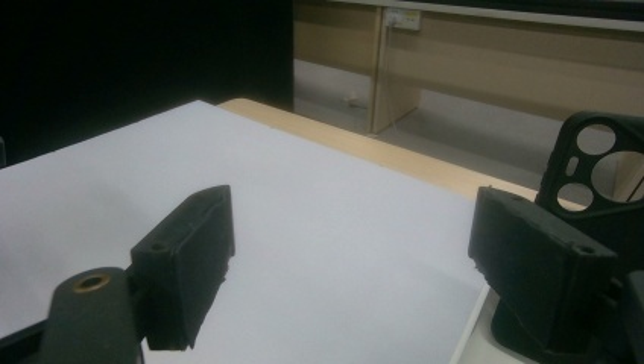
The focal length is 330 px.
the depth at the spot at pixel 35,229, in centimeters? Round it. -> ~34cm
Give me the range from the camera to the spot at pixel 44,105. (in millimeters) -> ~1019mm
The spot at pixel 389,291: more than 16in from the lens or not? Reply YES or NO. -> NO
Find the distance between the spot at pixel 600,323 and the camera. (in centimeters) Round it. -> ~7cm
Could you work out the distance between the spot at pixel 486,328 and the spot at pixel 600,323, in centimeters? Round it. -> ~21cm
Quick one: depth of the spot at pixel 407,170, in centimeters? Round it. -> ~46cm
